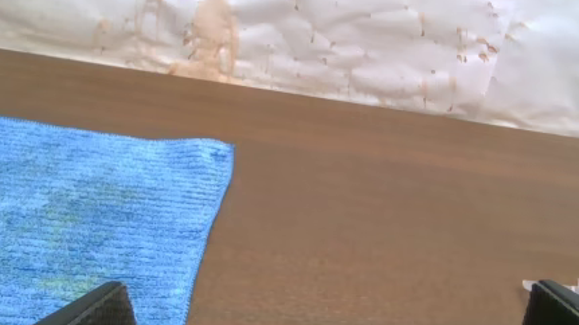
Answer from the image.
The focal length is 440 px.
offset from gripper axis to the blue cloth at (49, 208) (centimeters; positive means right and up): [-22.8, -12.3]
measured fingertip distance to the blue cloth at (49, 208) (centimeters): 32.9
